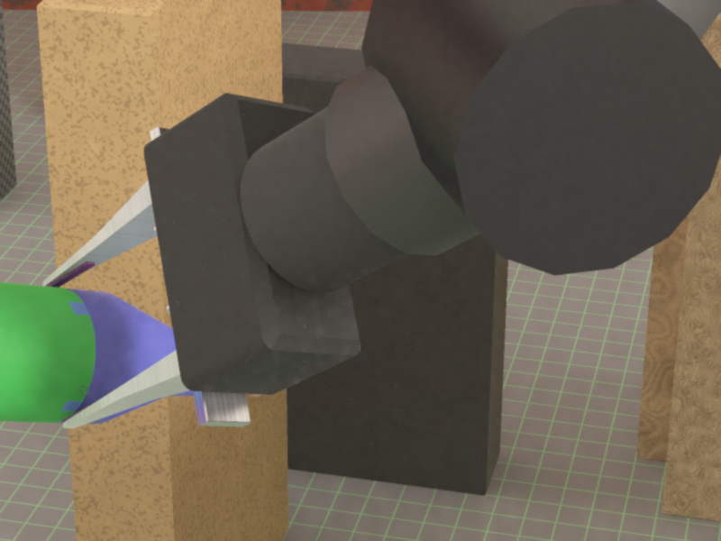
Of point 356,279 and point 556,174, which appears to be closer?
point 556,174

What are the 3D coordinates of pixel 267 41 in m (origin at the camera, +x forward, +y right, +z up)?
(2.024, -0.097, 0.238)

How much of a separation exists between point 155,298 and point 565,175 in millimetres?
1174

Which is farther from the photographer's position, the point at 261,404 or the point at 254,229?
the point at 261,404

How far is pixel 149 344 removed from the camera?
2.852ft

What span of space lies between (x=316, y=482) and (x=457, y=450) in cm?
18.8

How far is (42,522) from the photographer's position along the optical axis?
2.379m

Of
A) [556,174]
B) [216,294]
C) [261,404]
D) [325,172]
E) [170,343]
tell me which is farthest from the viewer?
[261,404]

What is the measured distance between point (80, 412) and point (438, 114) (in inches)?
11.02

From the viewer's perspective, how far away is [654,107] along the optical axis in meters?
0.629

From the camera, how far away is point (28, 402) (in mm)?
830

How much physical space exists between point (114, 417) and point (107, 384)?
24 mm

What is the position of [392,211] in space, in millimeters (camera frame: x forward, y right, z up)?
(685, 11, 21)

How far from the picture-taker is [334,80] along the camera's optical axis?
2.230 m

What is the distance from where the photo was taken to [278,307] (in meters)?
0.732

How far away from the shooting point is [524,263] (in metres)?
0.641

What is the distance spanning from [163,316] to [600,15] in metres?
1.208

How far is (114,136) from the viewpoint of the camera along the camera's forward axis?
1712 mm

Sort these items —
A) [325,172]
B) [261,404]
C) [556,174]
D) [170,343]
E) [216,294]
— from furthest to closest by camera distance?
[261,404]
[170,343]
[216,294]
[325,172]
[556,174]

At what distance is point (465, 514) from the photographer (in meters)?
2.399

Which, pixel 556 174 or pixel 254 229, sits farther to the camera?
pixel 254 229

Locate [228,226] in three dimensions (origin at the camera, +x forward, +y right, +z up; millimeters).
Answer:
(747, -51, 17)

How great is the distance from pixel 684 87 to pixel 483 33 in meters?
0.068
